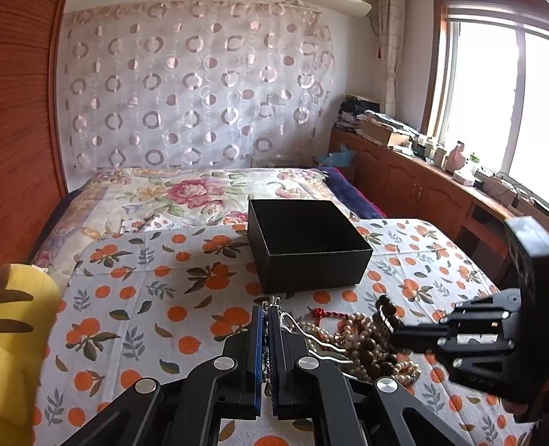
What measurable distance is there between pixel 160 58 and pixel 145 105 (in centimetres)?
40.8

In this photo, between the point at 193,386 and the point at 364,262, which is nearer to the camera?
the point at 193,386

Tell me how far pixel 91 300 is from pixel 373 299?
0.34 metres

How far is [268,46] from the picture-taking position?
170.5 cm

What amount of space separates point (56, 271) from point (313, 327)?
0.68 m

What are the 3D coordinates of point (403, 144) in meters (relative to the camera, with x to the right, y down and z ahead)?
(0.989, -0.623, 1.689)

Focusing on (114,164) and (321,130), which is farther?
(321,130)

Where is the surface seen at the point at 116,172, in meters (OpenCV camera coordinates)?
(-0.850, -0.298, 1.157)

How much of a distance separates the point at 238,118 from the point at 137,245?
1.89 m

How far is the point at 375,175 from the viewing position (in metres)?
1.80

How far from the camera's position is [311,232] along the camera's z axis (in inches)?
14.97

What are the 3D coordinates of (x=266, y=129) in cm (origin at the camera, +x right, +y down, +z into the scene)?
(-6.7, -81.9, 208.6)

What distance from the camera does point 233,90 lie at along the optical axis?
183.3 centimetres

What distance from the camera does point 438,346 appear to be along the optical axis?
147 millimetres

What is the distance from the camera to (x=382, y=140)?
1715 mm

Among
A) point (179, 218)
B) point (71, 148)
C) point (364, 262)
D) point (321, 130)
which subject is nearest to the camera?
point (364, 262)

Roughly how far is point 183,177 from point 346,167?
4.229 feet

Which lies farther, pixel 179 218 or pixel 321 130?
pixel 321 130

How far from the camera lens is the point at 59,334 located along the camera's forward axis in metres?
0.17

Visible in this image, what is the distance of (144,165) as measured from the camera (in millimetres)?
1877

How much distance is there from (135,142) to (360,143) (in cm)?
183.5

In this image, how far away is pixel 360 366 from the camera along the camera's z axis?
186mm

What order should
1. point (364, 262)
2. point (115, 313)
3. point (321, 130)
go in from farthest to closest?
1. point (321, 130)
2. point (364, 262)
3. point (115, 313)
